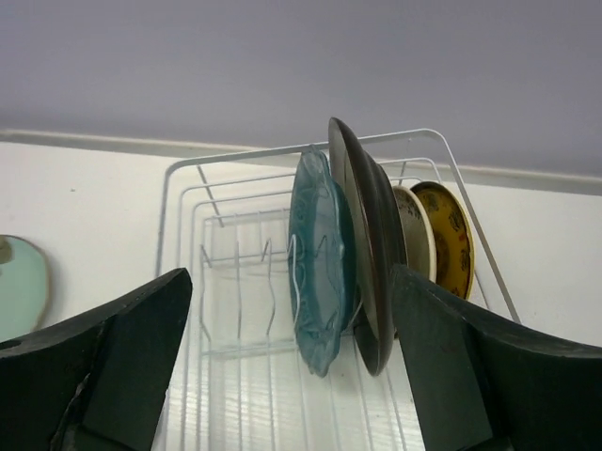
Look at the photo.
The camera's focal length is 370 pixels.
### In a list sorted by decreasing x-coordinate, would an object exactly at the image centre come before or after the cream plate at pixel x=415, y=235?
after

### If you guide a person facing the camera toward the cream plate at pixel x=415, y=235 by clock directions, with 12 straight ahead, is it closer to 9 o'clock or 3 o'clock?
9 o'clock

